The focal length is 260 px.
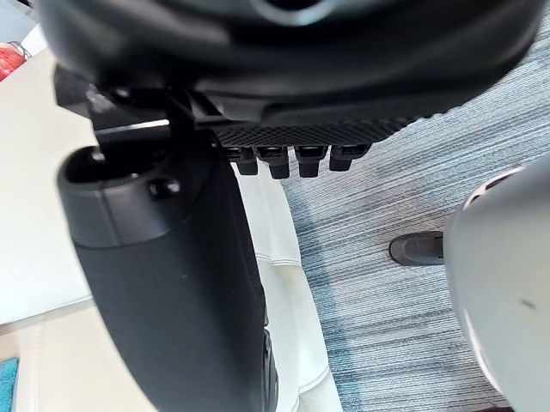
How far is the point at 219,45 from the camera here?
0.136 feet

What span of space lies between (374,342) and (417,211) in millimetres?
310

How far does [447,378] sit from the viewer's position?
52.4 centimetres

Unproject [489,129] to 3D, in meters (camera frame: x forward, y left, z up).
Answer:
(0.537, -0.437, 0.169)

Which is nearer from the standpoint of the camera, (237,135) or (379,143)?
(237,135)

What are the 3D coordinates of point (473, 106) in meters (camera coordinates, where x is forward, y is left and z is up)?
(0.555, -0.417, 0.223)

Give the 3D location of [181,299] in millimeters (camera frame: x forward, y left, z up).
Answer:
(51, 19, -18)

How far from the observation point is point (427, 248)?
465 millimetres

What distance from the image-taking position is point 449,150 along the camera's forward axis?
0.56m

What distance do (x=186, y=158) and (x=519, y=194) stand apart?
0.612 ft

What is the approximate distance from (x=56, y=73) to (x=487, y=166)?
0.67m

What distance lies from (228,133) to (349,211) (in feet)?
1.98

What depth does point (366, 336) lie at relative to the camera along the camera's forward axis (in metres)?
0.59

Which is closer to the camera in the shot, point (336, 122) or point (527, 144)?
point (336, 122)

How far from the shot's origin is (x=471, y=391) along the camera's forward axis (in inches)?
19.83

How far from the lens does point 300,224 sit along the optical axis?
69.9cm

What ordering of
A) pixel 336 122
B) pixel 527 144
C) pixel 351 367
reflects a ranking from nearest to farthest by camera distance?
1. pixel 336 122
2. pixel 527 144
3. pixel 351 367

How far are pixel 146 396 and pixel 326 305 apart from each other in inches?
24.54

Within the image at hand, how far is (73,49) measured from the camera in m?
0.04

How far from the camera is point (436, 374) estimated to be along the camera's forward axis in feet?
1.75

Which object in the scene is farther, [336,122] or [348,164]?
[348,164]

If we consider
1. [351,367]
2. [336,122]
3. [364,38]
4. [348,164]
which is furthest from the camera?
[351,367]

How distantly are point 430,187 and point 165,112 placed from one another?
0.63m
